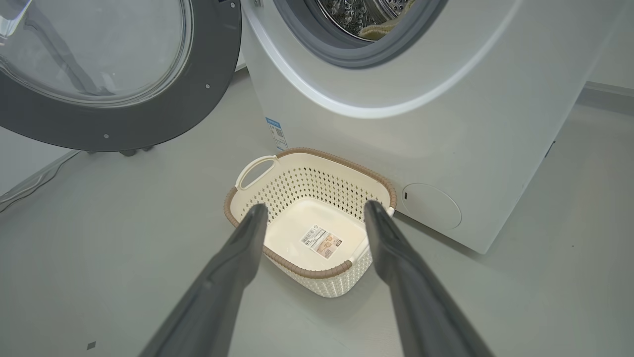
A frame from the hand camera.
Operator: Find the washing machine door and give the pixel.
Robot: (148, 119)
Operator: Compute the norm of the vector from the point at (134, 16) to the point at (200, 155). Use centimeters. Round it.
Robot: 55 centimetres or so.
Operator: Could you tell me how far apart the point at (233, 289) and the point at (306, 264) really are? Use centimeters. Round it.
Robot: It comes to 43 centimetres.
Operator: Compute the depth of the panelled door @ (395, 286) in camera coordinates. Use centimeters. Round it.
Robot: I can't spot any panelled door.
